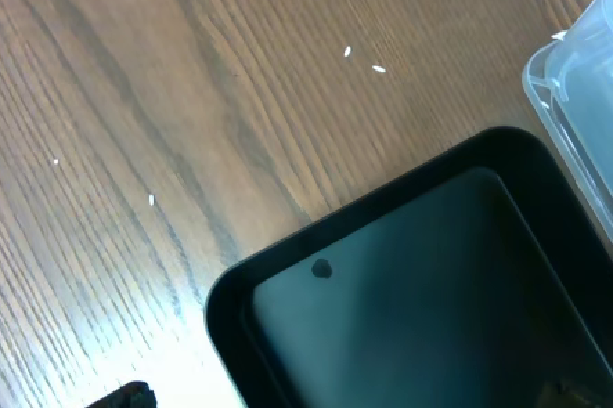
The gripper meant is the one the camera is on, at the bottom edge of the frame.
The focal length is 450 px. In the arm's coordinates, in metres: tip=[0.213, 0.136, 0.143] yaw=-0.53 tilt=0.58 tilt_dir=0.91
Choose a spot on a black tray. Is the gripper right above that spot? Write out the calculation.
Black tray: at (442, 300)
Going straight down, the gripper lands at: (318, 339)
Gap right in the image: about 0.068 m
Gap up in the image: about 0.022 m
Image right, in the arm's axes = (cos(yaw), sin(yaw)) = (cos(-0.53), sin(-0.53)) = (0.863, -0.506)
Image up, in the arm's axes = (-sin(yaw), cos(yaw)) = (0.506, 0.863)
Move = gap right * image right + gap up * image up = 0.068 * (0.863, -0.506) + 0.022 * (0.506, 0.863) = (0.070, -0.015) m
Target = tip + move = (0.213, 0.136) + (0.070, -0.015) = (0.283, 0.121) m
Distance to move = sqrt(0.070^2 + (-0.015)^2) = 0.072 m
Lined up (within 0.02 m)? 0.072 >= 0.02, so no
